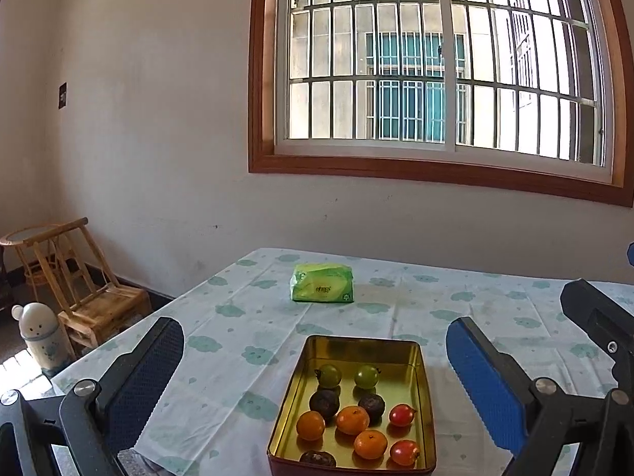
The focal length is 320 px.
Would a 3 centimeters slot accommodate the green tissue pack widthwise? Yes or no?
No
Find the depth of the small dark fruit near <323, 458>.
Around 27.1 centimeters.
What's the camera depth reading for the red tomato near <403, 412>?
I'd estimate 33.6 centimeters.
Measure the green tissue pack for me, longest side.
13.4 centimeters, roughly.
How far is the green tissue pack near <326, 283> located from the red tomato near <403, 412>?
Just about 36.0 centimeters.
